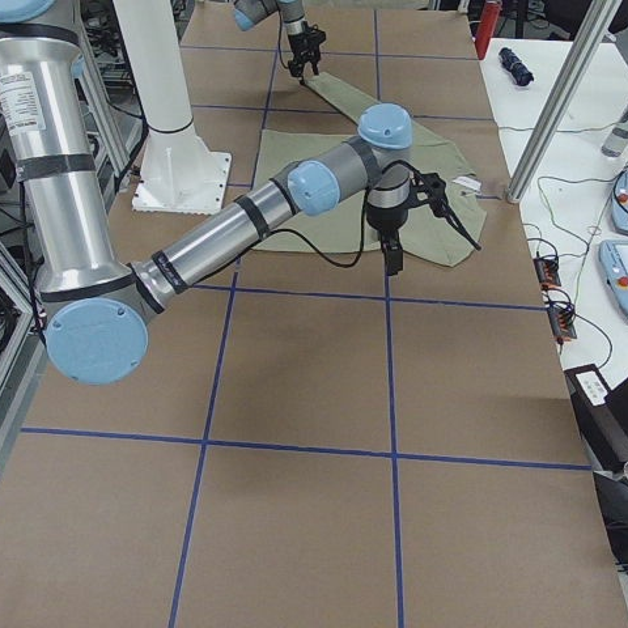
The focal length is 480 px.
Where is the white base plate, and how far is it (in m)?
(179, 174), 1.381 m
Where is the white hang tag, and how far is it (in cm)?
(462, 181), 148.4 cm
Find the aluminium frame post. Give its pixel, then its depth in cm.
(594, 25), 102.1 cm
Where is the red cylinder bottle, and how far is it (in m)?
(488, 20), 1.973 m
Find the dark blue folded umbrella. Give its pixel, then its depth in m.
(520, 69), 2.001 m
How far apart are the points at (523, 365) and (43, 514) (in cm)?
107.0
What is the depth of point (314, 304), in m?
1.226
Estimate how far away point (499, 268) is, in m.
1.296
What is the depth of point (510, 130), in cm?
182.0
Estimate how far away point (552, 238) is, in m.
1.495
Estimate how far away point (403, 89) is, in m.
1.791
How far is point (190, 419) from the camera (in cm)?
105.2
